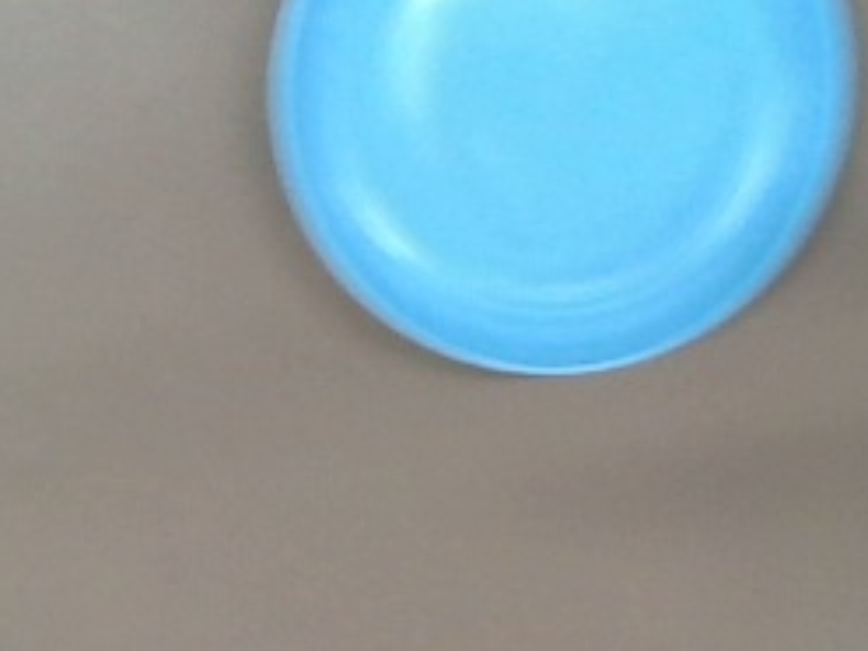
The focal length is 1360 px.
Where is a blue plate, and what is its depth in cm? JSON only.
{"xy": [565, 50], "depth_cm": 48.9}
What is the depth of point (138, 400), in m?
0.55
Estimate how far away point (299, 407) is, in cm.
54.3
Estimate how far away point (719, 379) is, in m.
0.53
